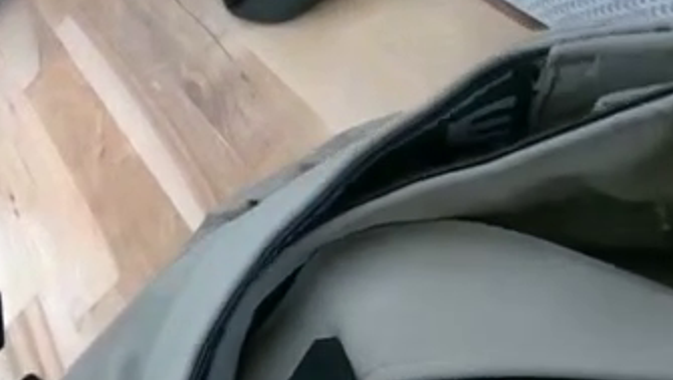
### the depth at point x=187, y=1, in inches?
Estimated at 16.2 in.

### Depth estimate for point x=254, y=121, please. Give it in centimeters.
Approximately 34.8 cm.

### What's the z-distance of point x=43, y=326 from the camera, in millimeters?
That's 359 mm.

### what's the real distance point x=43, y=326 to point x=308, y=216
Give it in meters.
0.304 m or so.

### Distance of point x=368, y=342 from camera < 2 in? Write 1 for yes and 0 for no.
0

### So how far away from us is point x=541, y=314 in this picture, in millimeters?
The depth is 101 mm.

